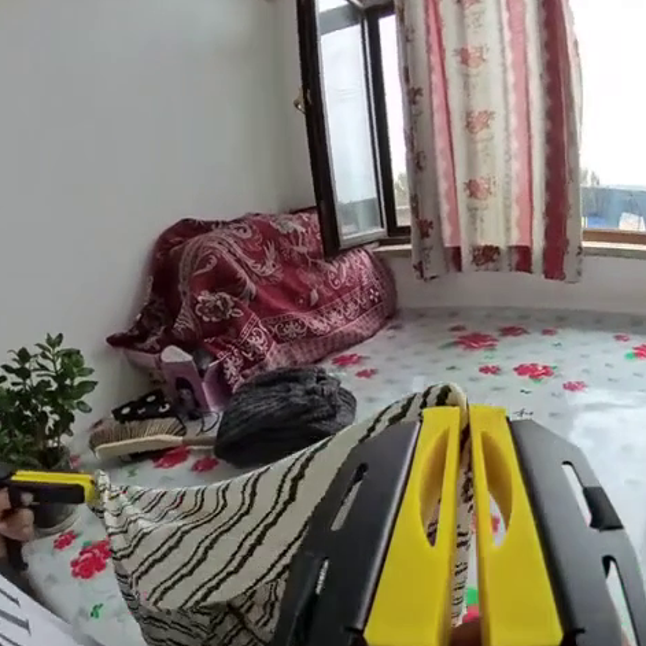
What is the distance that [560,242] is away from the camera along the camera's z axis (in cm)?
173.6

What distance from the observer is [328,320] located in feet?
6.499

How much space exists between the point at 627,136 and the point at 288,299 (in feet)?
6.830

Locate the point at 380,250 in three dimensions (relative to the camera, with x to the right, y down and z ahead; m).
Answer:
(0.343, -0.459, 2.421)

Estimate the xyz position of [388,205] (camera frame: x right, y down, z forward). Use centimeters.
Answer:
(40.9, -80.8, 259.2)

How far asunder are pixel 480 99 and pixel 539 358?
55.71 inches

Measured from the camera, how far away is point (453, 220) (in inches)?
81.34

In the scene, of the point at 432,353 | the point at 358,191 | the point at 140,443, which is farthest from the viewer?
the point at 358,191

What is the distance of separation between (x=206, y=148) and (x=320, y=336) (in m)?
1.233

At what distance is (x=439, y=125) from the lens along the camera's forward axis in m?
1.925

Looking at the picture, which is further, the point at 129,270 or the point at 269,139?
the point at 269,139

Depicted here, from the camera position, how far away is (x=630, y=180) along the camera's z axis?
171.9 cm

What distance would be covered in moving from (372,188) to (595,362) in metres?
1.774

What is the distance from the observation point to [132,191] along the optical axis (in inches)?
70.05

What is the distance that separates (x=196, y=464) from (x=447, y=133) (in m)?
1.967

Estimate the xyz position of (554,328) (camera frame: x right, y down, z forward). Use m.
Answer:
(1.189, -0.015, 1.764)

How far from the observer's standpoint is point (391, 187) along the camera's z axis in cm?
256.7

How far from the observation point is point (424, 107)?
1.917 metres

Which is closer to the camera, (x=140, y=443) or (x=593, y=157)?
(x=140, y=443)

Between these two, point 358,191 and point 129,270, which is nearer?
point 129,270

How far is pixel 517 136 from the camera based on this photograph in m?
1.772

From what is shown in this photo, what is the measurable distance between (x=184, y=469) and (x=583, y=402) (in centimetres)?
136.2

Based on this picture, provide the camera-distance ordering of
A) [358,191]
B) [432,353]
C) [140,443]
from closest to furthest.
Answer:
[140,443] < [432,353] < [358,191]
